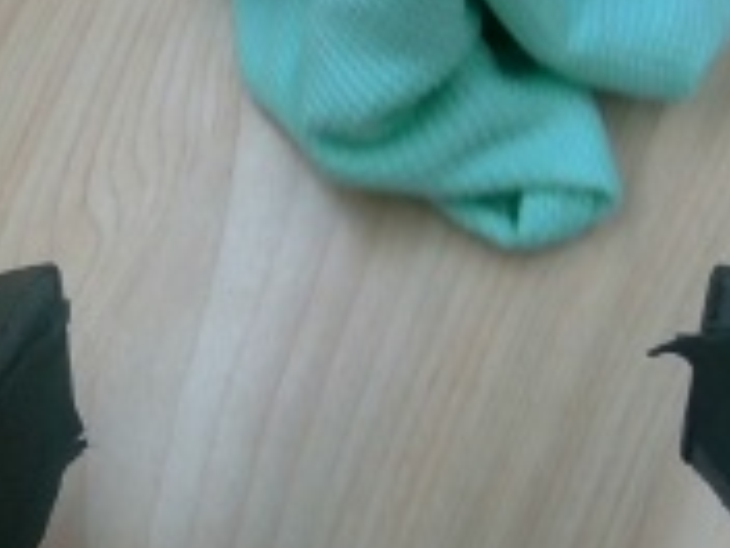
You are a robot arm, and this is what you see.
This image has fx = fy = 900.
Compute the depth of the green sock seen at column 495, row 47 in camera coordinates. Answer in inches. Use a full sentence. The distance from the camera to the green sock seen at column 495, row 47 is 7.3 inches.
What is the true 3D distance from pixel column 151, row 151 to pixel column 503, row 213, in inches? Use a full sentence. A straight line from pixel column 151, row 151 to pixel column 503, row 213 would be 3.6 inches long.
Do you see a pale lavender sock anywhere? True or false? False.
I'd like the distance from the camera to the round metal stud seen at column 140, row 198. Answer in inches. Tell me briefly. This photo doesn't show any round metal stud.
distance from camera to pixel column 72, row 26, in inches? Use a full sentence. Along the camera's viewing axis, pixel column 72, row 26 is 9.8 inches out.
